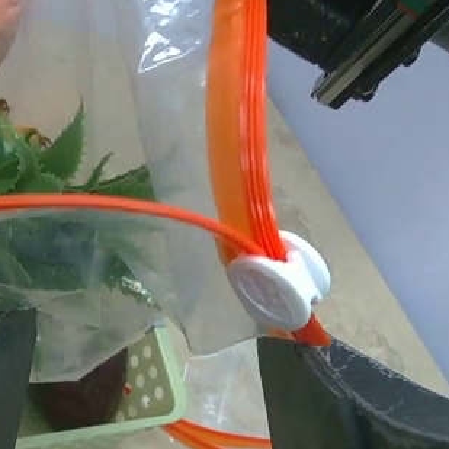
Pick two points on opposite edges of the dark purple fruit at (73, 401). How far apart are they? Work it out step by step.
True size ≈ 5.5 cm
Endpoints: (42, 414), (125, 382)
Size in pixels = √((125 - 42)² + (414 - 382)²) = 89 px
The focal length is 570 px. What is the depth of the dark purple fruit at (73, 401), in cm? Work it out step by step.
Distance from the camera = focal length · true size / size in pixels = 570 · 5.5 / 89 = 35.2 cm
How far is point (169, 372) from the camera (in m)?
0.369
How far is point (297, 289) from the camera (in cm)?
9.6
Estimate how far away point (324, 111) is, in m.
0.911
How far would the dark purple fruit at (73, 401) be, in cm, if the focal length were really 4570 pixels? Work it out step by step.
Distance from the camera = focal length · true size / size in pixels = 4570 · 5.5 / 89 = 282.4 cm
